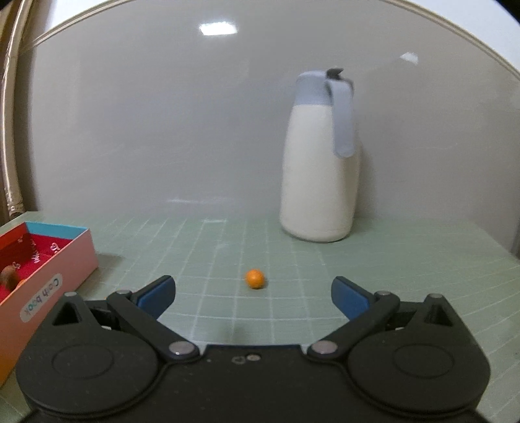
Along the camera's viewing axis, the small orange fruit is 26.3 cm out.
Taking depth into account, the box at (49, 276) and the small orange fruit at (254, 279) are 23.3 cm apart.
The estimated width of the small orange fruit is 2.3 cm.
